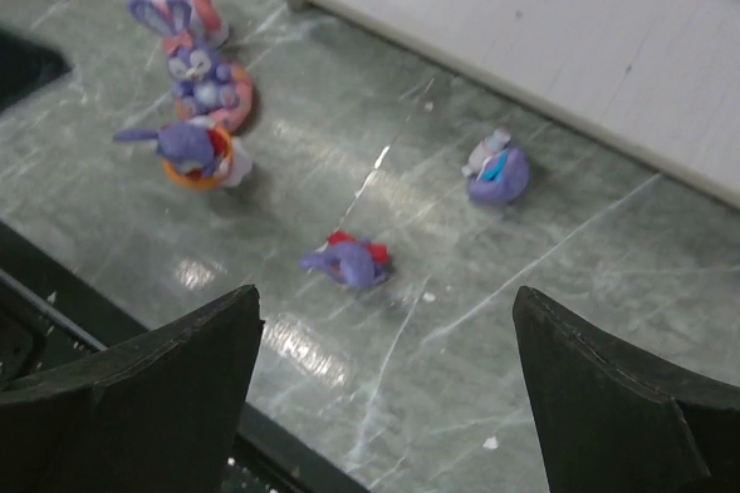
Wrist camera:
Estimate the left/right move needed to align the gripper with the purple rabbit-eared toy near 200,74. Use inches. left by 5.7 in
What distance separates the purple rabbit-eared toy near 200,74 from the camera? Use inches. 14.0 in
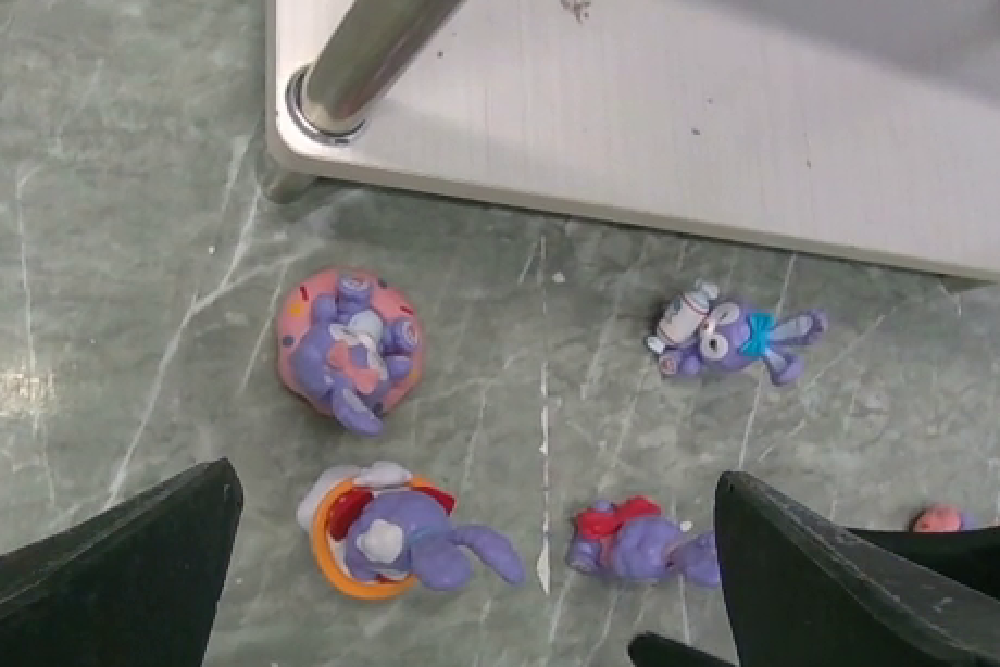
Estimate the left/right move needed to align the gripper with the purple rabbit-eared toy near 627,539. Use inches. right by 2.2 in
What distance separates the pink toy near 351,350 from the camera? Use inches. 12.1 in
